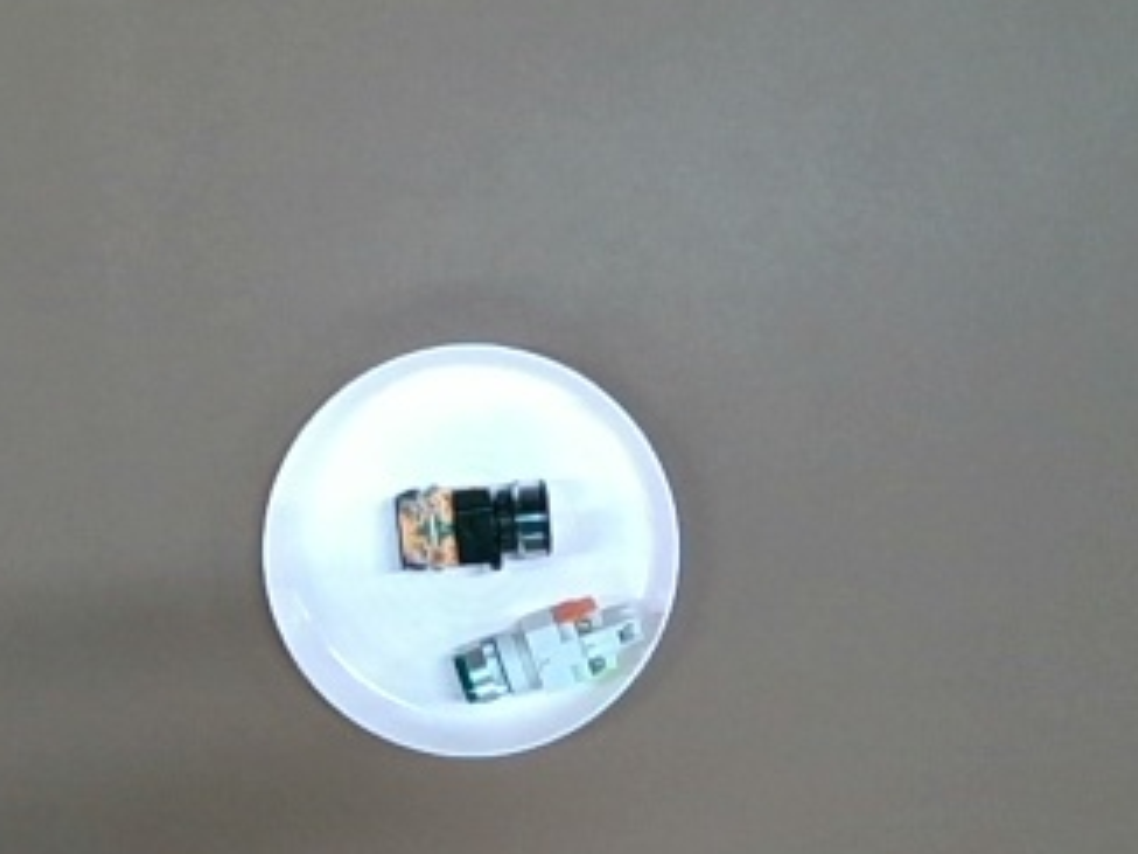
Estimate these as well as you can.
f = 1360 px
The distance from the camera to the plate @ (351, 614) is 24.4 inches.
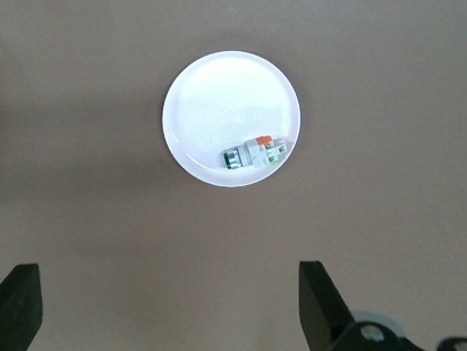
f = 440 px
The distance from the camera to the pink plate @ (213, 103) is 23.6 inches.
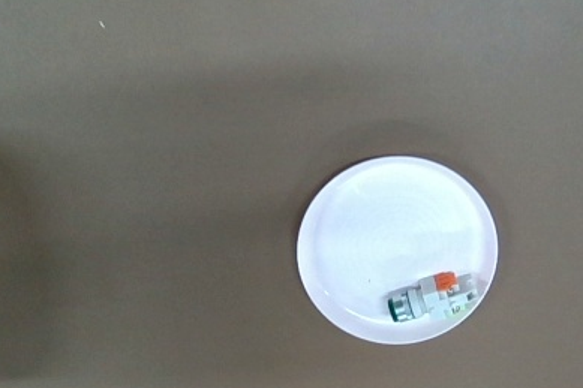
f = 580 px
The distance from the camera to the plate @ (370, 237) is 21.4 inches.
